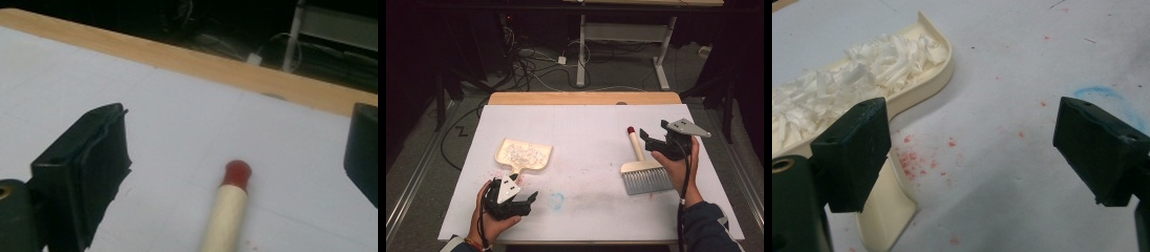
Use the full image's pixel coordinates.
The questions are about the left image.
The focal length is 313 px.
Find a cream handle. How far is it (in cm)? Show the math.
Position in the image: (223, 226)
Endpoints: (208, 220), (241, 228)
Apparent size = √((241 − 208)² + (228 − 220)²) = 34 px
Actual size ≈ 2.2 cm
Depth = focal length × actual size / apparent size = 313 × 2.2 / 34 = 20.3 cm
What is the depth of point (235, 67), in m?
0.45
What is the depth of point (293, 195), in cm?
25.3
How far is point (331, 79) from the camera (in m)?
1.73
